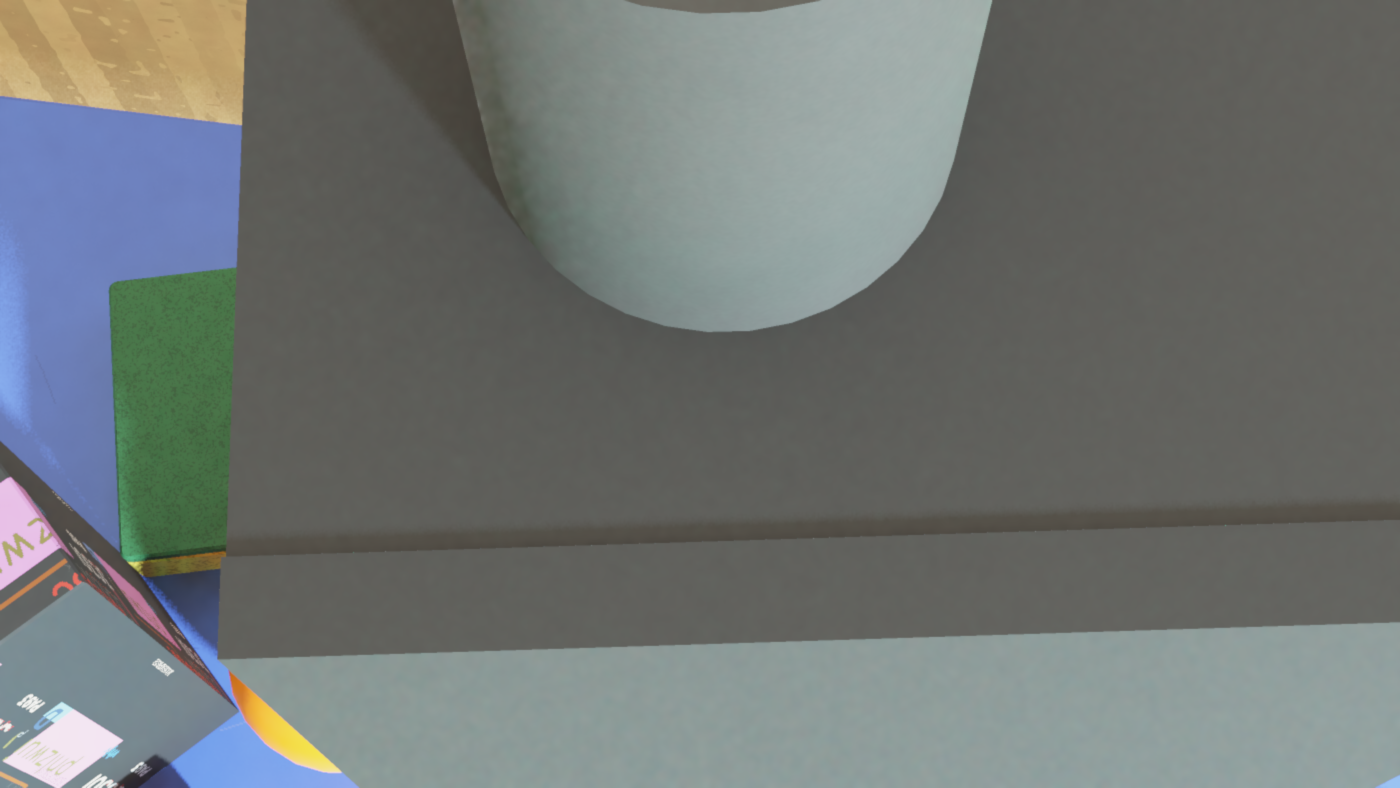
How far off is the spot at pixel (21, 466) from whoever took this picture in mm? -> 660 mm
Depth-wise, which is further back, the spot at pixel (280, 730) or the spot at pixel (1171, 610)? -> The spot at pixel (280, 730)
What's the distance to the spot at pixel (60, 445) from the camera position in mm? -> 818 mm
